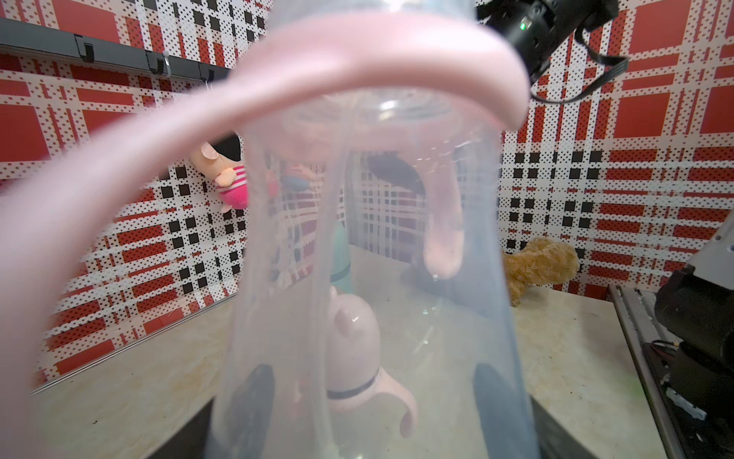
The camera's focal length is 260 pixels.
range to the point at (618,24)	48.3 cm
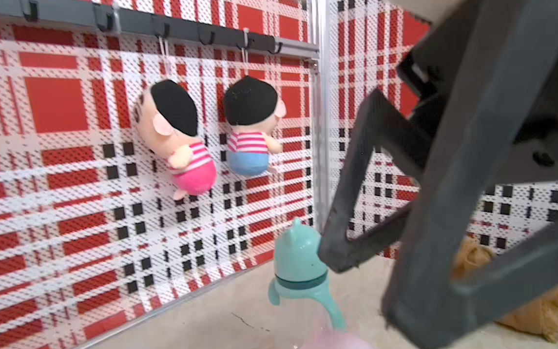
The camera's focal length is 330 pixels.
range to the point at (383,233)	13.5 cm
